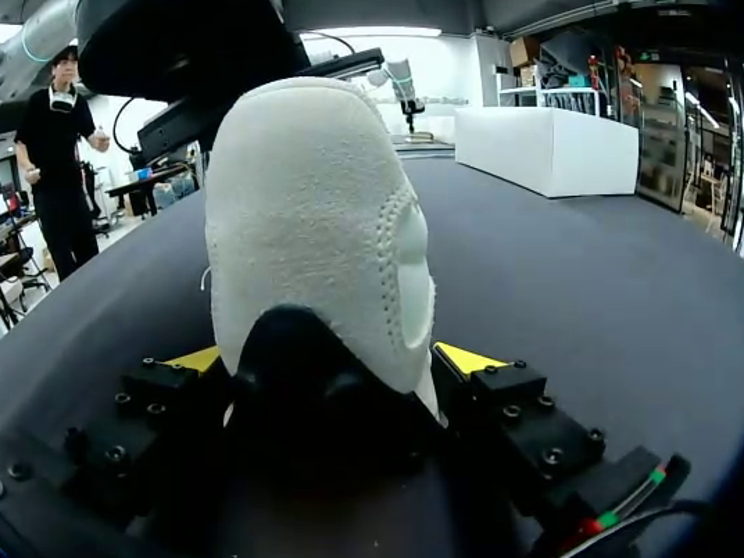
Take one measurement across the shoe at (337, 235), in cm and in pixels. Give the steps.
Actual size ≈ 6.3 cm
Opposite edges: (207, 245), (426, 229)
Size in pixels = √((426 - 207)² + (245 - 229)²) = 220 px
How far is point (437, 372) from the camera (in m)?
0.094
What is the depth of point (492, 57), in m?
3.752
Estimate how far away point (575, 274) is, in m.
0.175
